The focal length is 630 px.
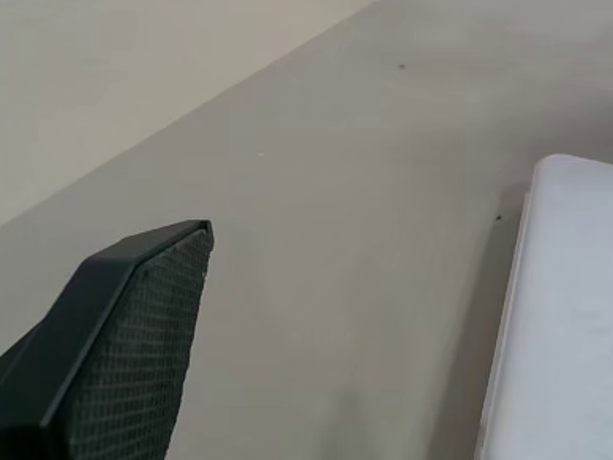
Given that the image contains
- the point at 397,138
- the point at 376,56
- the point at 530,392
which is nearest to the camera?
the point at 530,392

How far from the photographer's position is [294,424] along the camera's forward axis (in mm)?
204

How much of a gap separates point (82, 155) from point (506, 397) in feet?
0.816

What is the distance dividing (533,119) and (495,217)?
0.392 feet

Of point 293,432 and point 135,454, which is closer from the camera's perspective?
point 135,454

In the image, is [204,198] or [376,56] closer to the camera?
[204,198]

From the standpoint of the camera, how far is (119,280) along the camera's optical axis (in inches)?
2.98

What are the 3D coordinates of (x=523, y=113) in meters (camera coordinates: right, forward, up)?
(0.140, 0.389, 0.076)

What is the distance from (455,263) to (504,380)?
8.3 centimetres

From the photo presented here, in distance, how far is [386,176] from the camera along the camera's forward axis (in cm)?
32.1

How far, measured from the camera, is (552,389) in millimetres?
186

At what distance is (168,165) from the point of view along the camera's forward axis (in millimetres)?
332

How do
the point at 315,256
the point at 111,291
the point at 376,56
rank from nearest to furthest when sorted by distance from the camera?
the point at 111,291
the point at 315,256
the point at 376,56

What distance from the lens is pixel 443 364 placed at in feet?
0.728

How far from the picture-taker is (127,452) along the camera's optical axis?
7.3 centimetres

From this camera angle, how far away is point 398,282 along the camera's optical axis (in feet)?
0.838

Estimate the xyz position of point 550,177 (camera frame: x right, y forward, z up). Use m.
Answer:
(0.112, 0.277, 0.024)

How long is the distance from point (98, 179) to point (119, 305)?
0.862 feet

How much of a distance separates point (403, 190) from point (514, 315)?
4.46 inches

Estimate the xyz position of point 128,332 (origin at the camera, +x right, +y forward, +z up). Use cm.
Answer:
(-2.0, 7.3, -1.1)

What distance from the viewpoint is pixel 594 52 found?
481 mm

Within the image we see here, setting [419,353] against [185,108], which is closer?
[419,353]

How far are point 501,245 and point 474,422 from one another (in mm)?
99
